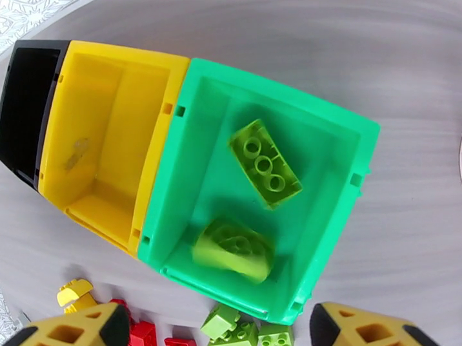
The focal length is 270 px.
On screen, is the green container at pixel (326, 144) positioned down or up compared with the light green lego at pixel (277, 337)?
up
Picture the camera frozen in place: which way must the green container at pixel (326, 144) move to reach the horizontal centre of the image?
left
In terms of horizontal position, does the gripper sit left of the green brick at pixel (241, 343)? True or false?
true
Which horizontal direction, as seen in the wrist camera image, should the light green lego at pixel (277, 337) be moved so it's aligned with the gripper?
left
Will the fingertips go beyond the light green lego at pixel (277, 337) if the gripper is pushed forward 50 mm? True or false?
false
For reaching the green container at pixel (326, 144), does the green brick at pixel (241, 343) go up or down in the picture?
up
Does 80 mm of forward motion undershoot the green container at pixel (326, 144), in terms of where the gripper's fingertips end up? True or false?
true
